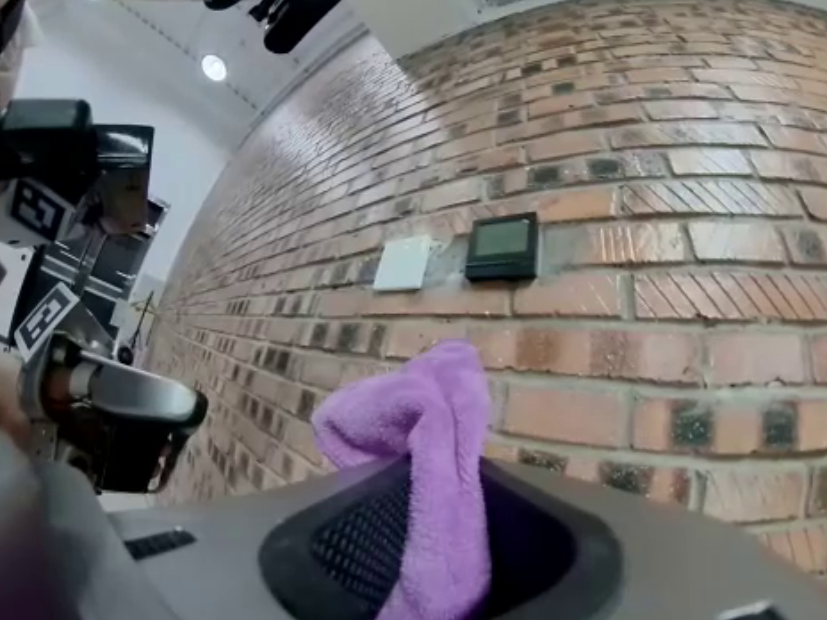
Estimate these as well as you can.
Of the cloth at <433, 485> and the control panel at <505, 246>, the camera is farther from the control panel.
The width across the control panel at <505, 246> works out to 0.089 m.
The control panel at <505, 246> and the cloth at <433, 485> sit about 0.278 m from each other.
